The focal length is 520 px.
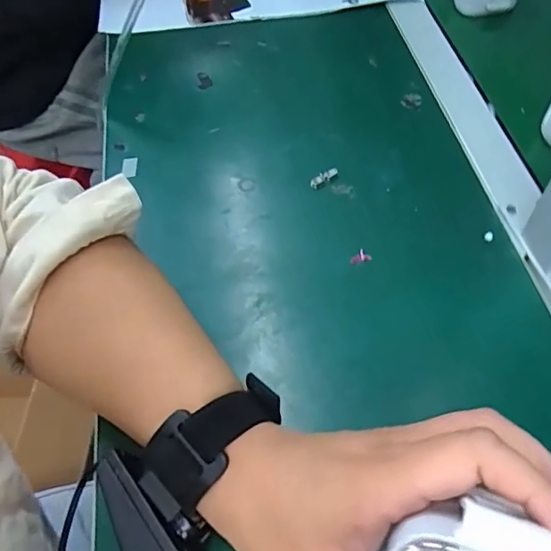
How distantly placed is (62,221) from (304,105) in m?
0.259

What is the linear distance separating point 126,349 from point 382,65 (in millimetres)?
370

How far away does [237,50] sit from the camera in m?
0.509

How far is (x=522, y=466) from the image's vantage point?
18.3 cm

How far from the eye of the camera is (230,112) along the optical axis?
1.513 feet

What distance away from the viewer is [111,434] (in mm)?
295

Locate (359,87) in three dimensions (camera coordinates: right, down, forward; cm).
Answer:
(7.9, -17.5, 46.9)

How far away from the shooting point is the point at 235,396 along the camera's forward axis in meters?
0.256

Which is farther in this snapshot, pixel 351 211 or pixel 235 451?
pixel 351 211

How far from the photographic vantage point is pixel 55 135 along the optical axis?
2.391 feet

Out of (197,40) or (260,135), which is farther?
(197,40)

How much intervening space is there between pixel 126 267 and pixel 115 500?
120 millimetres

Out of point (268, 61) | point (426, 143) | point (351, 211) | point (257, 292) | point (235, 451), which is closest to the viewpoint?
point (235, 451)

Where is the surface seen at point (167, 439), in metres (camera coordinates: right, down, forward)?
(-0.047, 0.072, 0.239)

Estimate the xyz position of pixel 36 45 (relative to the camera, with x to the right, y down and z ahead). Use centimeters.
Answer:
(-30.8, -29.7, 67.1)

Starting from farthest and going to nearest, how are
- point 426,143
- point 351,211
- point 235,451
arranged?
1. point 426,143
2. point 351,211
3. point 235,451

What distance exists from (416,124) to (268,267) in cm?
20.0

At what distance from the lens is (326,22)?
525 mm

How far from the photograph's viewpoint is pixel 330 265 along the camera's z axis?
0.369 meters

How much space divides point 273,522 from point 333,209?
0.797ft

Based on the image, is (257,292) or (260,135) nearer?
(257,292)

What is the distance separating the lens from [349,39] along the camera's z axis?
50.6cm

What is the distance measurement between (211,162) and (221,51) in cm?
14.7
